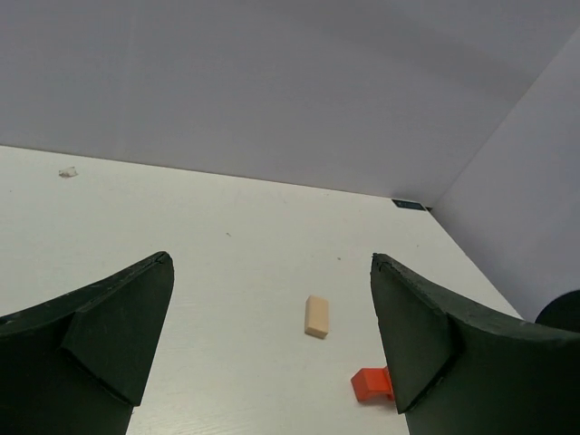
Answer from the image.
camera to the spot at (100, 375) distance pls
Roughly is fine. Spell it out.
=> Four inches
how far between the spot at (513, 375) and the spot at (389, 72)
Roughly is fine. Spell it out.
=> Twenty-eight inches
Compare the depth of the spot at (389, 72) and the spot at (426, 139). Which is farther?
=> The spot at (426, 139)
I want to know how far the spot at (110, 110) is from the spot at (426, 139). Roughly is fine. Spell it out.
=> Twenty-six inches
Check whether the distance from the camera to the spot at (424, 95) is below 12 inches.
=> No
What's the 3D distance the spot at (100, 375) to the spot at (424, 95)? Roughly is fine. Spell it out.
=> Thirty-one inches
Work out how far the spot at (247, 120) is from the camera's viewpoint. Roughly is fine. Spell it out.
=> Twenty-six inches
